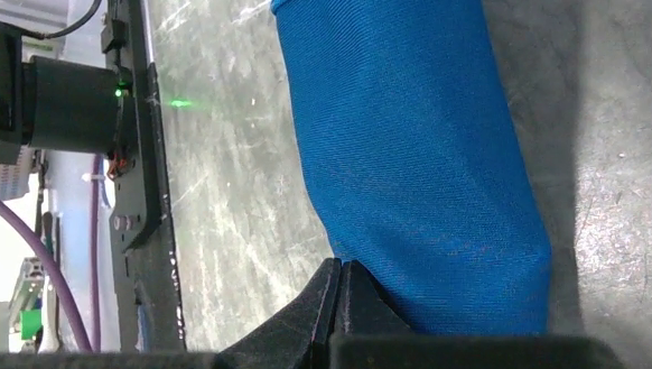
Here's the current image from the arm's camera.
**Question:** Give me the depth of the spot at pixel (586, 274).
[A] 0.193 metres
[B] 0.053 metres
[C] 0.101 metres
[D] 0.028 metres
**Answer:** C

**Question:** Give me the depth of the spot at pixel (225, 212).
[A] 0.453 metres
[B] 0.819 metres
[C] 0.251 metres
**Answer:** C

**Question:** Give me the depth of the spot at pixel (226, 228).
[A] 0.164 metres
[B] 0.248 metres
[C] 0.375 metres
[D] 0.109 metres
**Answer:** B

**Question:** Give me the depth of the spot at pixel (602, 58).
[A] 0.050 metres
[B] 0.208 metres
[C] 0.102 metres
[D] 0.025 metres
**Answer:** C

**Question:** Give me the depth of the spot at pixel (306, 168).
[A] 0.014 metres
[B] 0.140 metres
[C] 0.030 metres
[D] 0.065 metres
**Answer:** B

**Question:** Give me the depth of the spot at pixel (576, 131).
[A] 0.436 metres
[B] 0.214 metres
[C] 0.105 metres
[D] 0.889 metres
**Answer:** C

